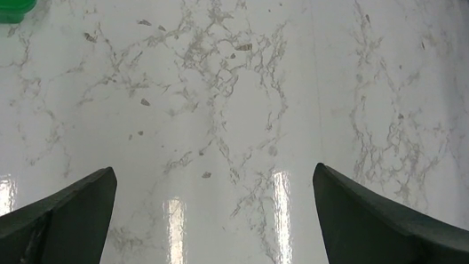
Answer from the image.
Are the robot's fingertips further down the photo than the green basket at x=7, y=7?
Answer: yes
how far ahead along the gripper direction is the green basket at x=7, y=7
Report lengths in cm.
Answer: 17.2
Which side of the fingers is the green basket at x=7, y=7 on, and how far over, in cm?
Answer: 16.5 to the left
